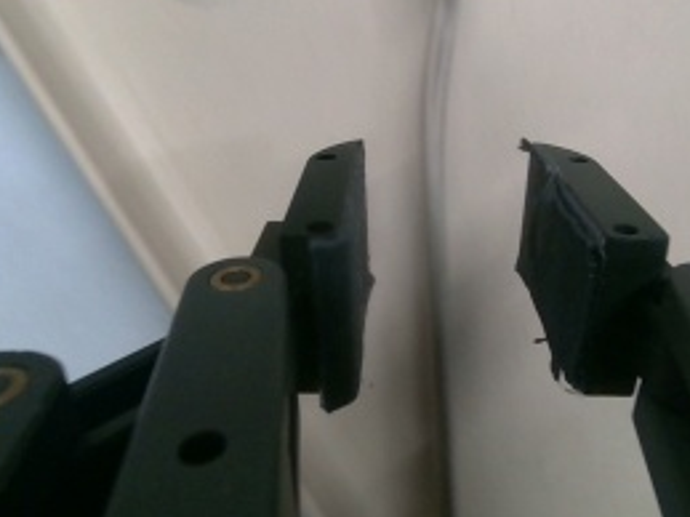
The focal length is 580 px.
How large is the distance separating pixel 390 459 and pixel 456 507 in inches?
0.74

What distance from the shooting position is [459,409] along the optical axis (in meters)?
0.125

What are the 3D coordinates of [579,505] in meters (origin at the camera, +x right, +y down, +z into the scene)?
(0.054, 0.056, 0.127)

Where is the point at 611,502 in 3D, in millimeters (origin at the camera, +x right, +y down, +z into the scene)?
(61, 56, 128)

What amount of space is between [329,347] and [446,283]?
0.048 metres

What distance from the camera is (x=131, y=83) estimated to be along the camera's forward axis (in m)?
0.120

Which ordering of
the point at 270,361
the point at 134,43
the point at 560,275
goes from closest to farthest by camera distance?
the point at 270,361 → the point at 560,275 → the point at 134,43

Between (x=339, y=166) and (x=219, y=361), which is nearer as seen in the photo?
(x=219, y=361)

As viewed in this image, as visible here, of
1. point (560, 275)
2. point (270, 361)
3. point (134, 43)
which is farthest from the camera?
point (134, 43)

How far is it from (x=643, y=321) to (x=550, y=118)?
2.44 inches

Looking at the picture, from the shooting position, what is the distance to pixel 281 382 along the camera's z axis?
0.199ft

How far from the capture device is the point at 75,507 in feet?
0.220

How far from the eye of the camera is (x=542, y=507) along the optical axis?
12.7 centimetres

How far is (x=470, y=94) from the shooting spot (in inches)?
4.89

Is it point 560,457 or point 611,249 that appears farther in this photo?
point 560,457

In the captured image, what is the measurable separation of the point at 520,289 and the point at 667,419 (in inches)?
2.16

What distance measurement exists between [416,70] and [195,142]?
0.160 feet

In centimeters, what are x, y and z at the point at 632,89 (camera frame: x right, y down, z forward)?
(6.7, -3.9, 12.6)

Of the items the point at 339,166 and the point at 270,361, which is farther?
the point at 339,166

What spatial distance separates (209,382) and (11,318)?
79 mm

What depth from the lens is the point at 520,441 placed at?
0.126m

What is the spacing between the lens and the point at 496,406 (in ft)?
0.413

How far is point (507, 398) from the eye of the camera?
126 millimetres
